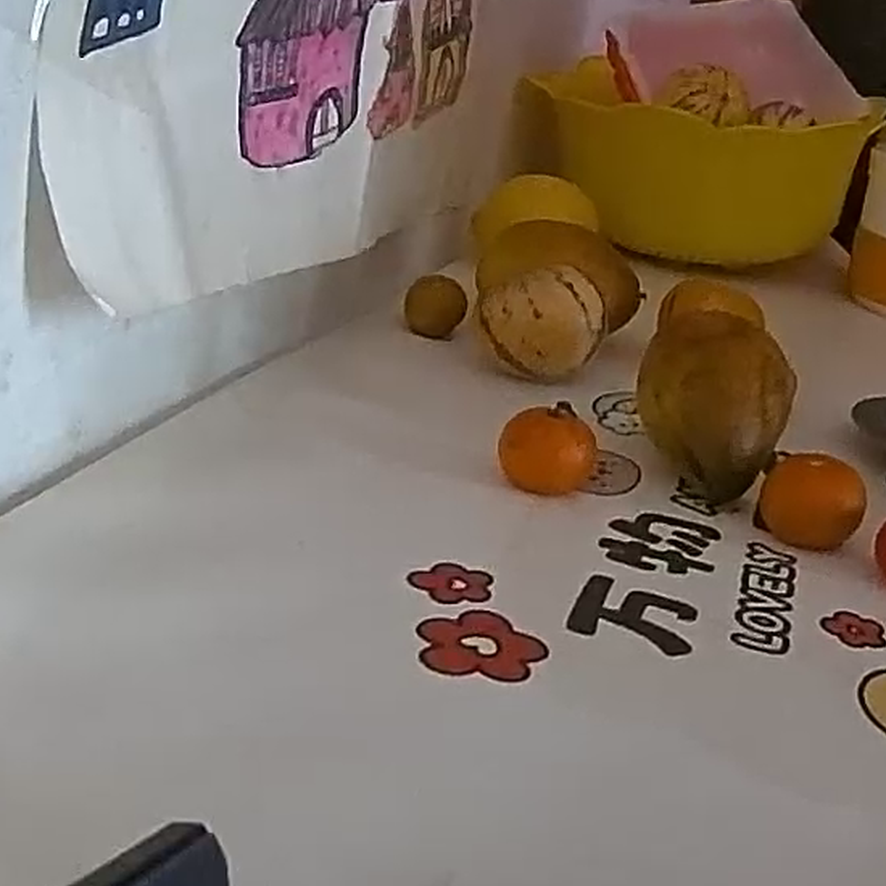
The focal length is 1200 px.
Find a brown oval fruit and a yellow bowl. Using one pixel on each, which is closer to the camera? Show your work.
Brown oval fruit: pixel (434, 303), depth ≈ 48.4 cm
Yellow bowl: pixel (675, 187), depth ≈ 63.2 cm
Depths: 48.4 < 63.2
Closer: brown oval fruit
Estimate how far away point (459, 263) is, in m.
0.62
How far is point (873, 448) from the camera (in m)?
0.47
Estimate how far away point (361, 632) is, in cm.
27.5
